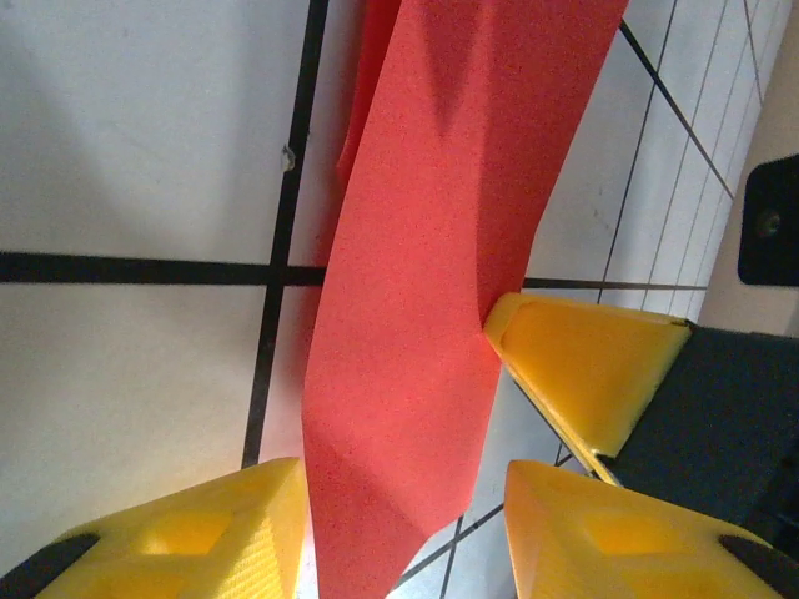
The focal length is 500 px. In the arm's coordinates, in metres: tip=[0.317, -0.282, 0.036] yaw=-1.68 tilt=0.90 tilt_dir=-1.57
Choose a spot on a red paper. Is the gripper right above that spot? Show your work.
Red paper: pixel (425, 287)
Going straight down, the gripper lands at: (322, 436)
Error right in the picture ≈ 0.034 m
Error up in the picture ≈ 0.025 m
Picture right, in the arm's axes = (cos(yaw), sin(yaw)) = (cos(-1.68), sin(-1.68)) = (-0.109, -0.994)
Picture up, in the arm's axes = (-sin(yaw), cos(yaw)) = (0.994, -0.109)
Move = error right × picture right + error up × picture up = 0.034 × (-0.109, -0.994) + 0.025 × (0.994, -0.109) = (0.021, -0.037) m
New position = tip + move = (0.317, -0.282) + (0.021, -0.037) = (0.338, -0.319) m
Distance to move = √(0.021² + (-0.037)²) = 0.043 m
Lined up (within 0.02 m)? 0.043 ≥ 0.02, so no
